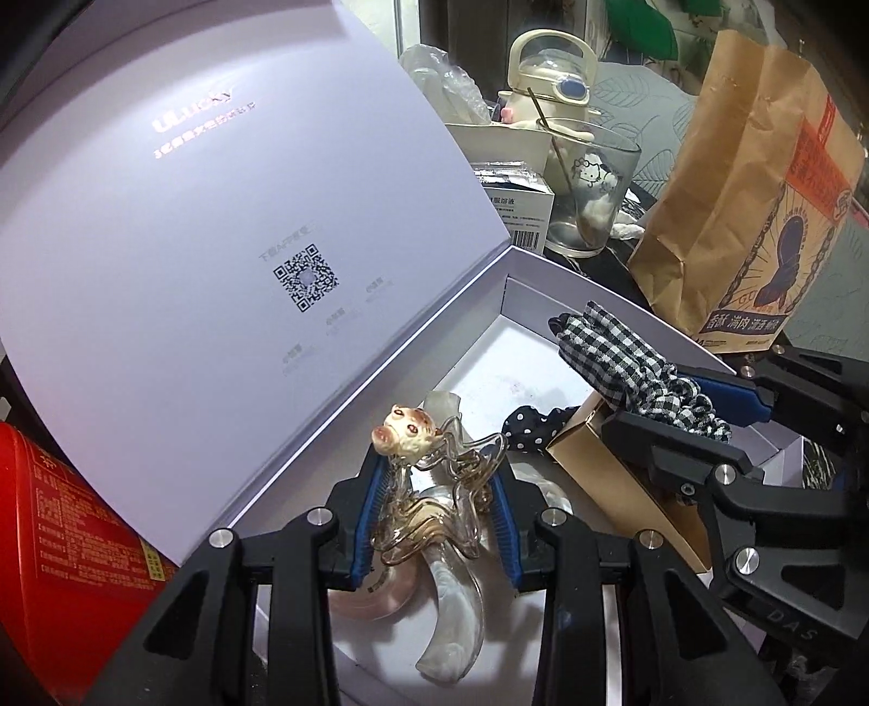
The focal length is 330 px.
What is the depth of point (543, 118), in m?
0.203
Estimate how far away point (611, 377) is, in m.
0.103
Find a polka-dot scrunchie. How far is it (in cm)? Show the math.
Location: (533, 429)
Opposite edges: (539, 450), (540, 412)
Apparent size = √((540 − 539)² + (450 − 412)²) = 38 px
Physical size ≈ 1.7 cm
Distance from the camera = focal length × physical size ÷ apparent size = 330 × 1.7 ÷ 38 = 14.8 cm
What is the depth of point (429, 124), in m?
0.137
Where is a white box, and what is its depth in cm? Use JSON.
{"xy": [549, 271], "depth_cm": 17.2}
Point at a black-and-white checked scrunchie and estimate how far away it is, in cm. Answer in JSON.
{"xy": [614, 353], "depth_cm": 10.5}
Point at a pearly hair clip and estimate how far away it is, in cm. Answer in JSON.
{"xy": [454, 625], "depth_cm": 9.2}
